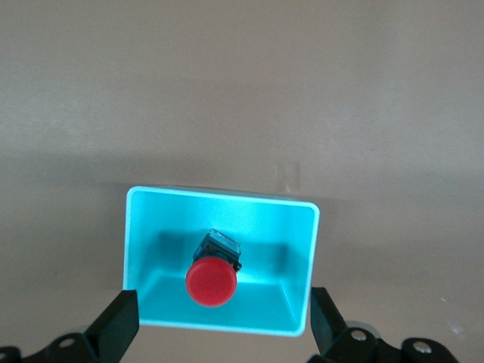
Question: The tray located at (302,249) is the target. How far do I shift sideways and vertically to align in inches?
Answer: right 2, up 0

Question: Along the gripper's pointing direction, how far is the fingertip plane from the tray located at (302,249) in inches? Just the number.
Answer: 3

